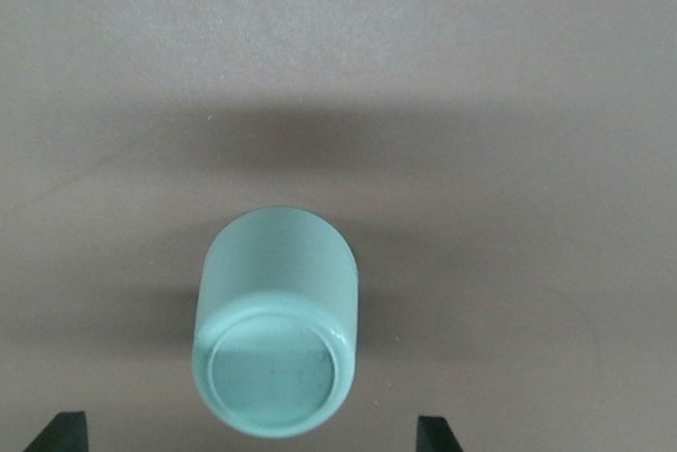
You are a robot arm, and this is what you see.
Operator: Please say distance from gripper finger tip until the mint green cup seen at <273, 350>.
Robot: 33 millimetres
